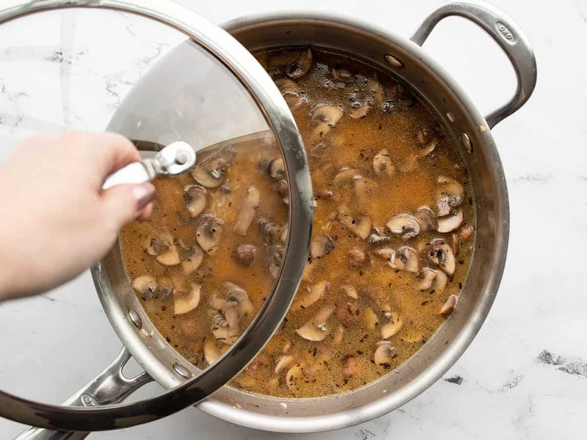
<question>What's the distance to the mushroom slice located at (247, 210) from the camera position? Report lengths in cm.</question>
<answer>61.2 cm, roughly.</answer>
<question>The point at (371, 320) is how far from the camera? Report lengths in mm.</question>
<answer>About 775 mm from the camera.</answer>
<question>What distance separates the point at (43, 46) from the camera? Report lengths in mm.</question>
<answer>The camera is 633 mm from the point at (43, 46).</answer>
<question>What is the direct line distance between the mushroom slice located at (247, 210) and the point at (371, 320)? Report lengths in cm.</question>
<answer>I get 21.7 cm.</answer>
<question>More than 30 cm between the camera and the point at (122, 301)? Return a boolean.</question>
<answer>True</answer>
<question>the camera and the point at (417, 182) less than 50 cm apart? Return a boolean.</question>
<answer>False</answer>
